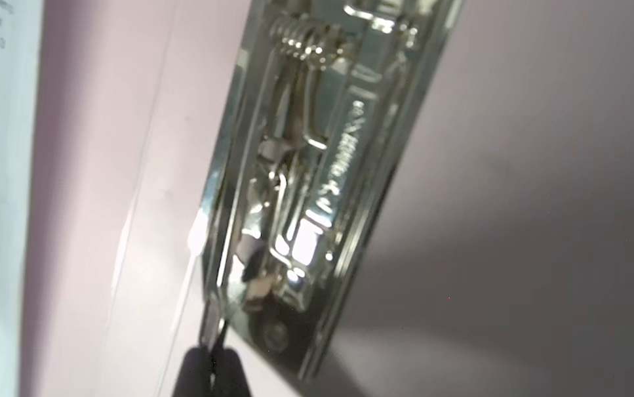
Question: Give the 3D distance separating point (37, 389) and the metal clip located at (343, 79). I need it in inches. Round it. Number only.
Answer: 5

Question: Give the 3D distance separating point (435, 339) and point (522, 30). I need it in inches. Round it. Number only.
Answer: 2

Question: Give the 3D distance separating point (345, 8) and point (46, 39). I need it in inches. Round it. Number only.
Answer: 3

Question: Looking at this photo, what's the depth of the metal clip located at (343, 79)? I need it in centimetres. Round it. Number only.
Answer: 8

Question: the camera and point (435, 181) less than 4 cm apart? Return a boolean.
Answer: False

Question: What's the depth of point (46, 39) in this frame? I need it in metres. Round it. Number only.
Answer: 0.10

